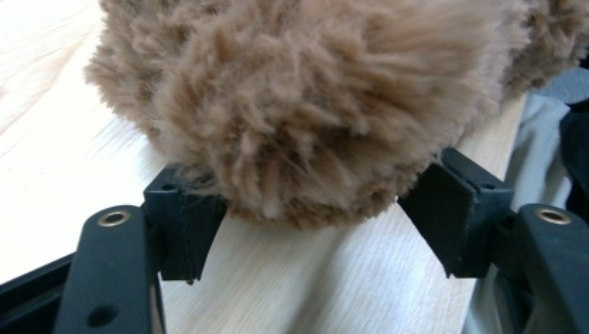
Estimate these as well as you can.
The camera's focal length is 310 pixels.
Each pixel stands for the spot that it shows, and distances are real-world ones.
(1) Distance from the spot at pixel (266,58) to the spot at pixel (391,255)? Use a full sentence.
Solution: The actual distance between the spot at pixel (391,255) and the spot at pixel (266,58) is close to 11.2 cm.
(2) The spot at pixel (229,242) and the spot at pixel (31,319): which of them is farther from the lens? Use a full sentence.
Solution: When the spot at pixel (229,242) and the spot at pixel (31,319) are compared by camera distance, the farther is the spot at pixel (229,242).
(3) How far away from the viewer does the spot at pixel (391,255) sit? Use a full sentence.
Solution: From the viewpoint of this photo, the spot at pixel (391,255) is 14.0 cm away.
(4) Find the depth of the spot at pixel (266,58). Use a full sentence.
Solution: The scene depth at the spot at pixel (266,58) is 6.1 cm.
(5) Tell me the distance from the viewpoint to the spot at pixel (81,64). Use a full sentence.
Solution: Relative to the camera, the spot at pixel (81,64) sits at a depth of 18.0 cm.
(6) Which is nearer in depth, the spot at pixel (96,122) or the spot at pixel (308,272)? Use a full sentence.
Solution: Looking at the spot at pixel (96,122) and the spot at pixel (308,272), what sits nearer the lens is the spot at pixel (308,272).
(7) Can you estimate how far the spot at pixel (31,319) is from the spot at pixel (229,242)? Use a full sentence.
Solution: Measured in 3D, the distance from the spot at pixel (229,242) to the spot at pixel (31,319) is 7.8 cm.
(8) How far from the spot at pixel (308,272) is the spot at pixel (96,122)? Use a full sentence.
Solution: Between the spot at pixel (96,122) and the spot at pixel (308,272), the distance is 13.3 cm.
